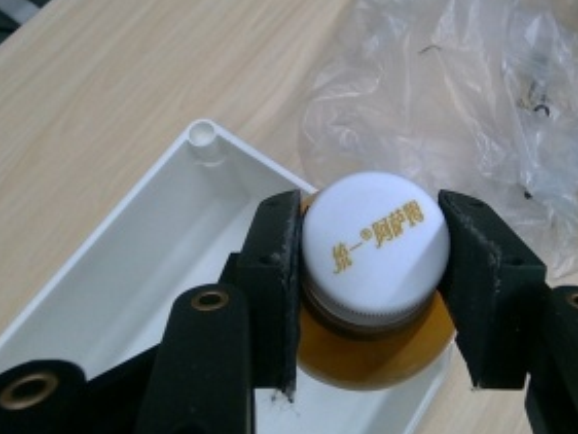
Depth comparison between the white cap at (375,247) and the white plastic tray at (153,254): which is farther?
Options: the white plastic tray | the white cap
the white plastic tray

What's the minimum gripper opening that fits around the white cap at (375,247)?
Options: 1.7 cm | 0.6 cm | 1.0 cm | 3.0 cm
3.0 cm

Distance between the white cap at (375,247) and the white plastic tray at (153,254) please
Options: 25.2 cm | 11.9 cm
25.2 cm

